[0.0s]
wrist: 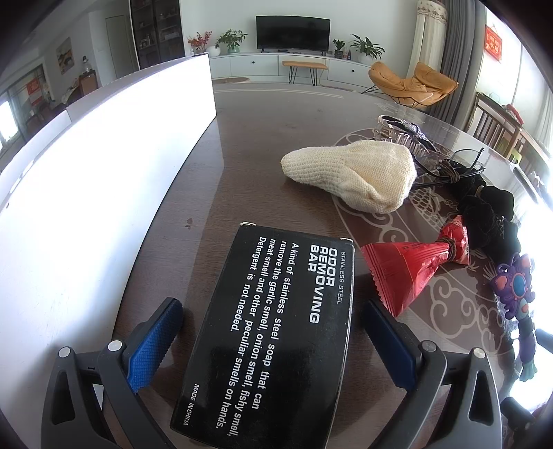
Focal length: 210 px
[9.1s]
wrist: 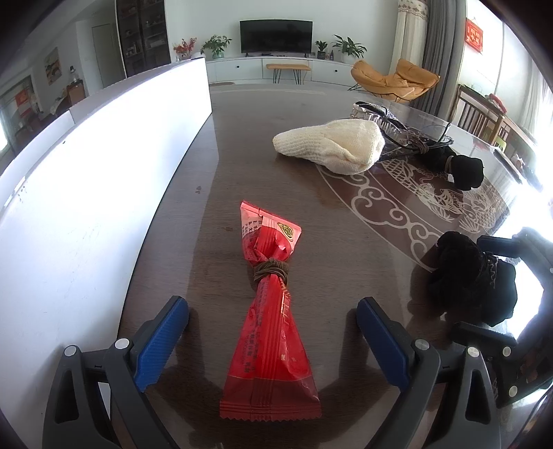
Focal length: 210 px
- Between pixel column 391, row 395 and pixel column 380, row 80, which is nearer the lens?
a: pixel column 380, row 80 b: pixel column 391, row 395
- b
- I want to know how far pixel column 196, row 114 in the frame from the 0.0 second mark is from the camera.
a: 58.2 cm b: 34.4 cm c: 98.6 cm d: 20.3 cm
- d
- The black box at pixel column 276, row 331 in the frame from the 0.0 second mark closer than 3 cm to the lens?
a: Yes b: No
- b
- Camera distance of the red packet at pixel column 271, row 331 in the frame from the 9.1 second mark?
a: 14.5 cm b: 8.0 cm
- b
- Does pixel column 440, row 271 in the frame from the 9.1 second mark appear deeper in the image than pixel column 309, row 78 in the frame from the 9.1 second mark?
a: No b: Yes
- a
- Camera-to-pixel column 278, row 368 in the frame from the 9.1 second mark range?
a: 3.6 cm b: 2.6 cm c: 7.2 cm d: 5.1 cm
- c
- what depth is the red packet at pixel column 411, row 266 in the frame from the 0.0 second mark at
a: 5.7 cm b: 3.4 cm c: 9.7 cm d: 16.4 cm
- c
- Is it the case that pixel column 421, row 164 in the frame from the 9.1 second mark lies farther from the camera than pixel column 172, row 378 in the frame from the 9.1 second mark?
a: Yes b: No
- a
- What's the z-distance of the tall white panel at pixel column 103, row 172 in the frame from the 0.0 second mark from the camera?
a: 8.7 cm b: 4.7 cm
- a
